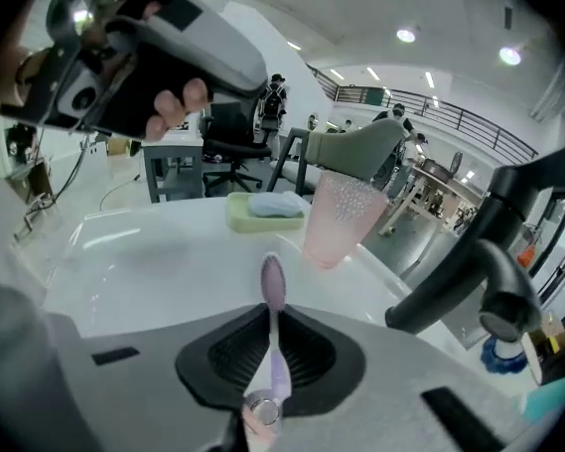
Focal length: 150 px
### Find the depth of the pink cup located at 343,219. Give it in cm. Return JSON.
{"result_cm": 14.8}

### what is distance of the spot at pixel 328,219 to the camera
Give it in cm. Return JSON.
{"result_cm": 15.6}

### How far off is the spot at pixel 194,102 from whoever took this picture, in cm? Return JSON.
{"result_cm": 7.6}

